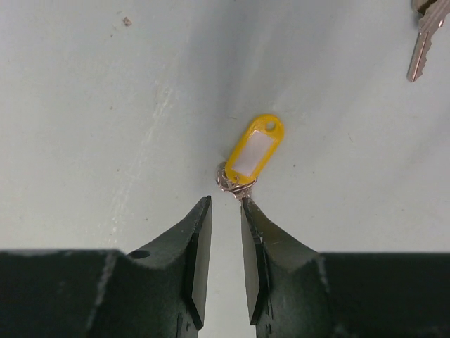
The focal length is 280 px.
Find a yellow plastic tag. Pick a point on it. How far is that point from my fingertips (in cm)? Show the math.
Where the fingertips would meet: at (225, 202), depth ~ 14.9 cm
Yellow plastic tag: at (263, 136), depth ~ 16.8 cm
Ahead = object depth - fingertip depth = 16.8 - 14.9 = 1.9 cm
Right of the fingertips ~ 2.3 cm
Down from the fingertips ~ -3.7 cm
Total distance = sqrt(ahead**2 + right**2 + down**2) = sqrt(1.9**2 + 2.3**2 + (-3.7)**2) = 4.8 cm
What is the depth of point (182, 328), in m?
0.071
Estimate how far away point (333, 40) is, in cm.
14.5
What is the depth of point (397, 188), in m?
0.192
